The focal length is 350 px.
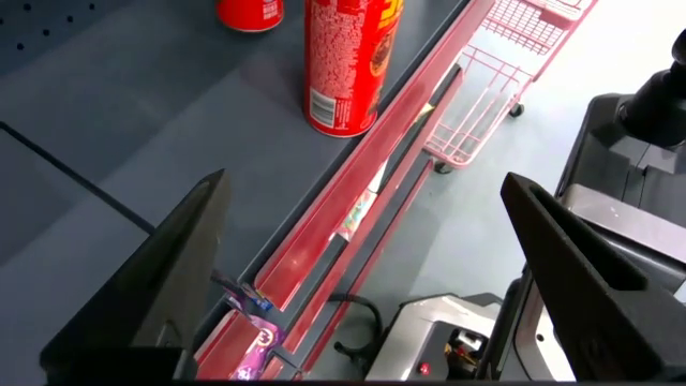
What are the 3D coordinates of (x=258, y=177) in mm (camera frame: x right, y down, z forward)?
(-65, -19, 282)

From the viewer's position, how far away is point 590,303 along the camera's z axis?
0.280 feet

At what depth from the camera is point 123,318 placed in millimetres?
70

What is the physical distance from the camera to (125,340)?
6.6 cm

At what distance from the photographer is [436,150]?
1.423 m

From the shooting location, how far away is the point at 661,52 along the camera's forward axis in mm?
1864

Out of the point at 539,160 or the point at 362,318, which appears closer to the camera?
the point at 362,318

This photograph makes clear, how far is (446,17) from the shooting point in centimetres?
40.7

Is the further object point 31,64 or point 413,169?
point 413,169

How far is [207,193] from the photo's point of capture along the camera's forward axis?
0.109 m

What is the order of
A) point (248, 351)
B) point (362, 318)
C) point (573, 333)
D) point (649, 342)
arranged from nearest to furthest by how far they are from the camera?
point (649, 342) < point (573, 333) < point (248, 351) < point (362, 318)

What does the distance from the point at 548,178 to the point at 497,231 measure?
0.365 m

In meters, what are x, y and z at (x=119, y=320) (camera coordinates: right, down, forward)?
(-0.044, 0.023, 0.070)

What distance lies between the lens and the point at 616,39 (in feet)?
6.225

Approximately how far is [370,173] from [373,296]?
924 mm

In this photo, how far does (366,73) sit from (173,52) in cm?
20.7

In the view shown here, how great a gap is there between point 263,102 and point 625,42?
237.6 cm
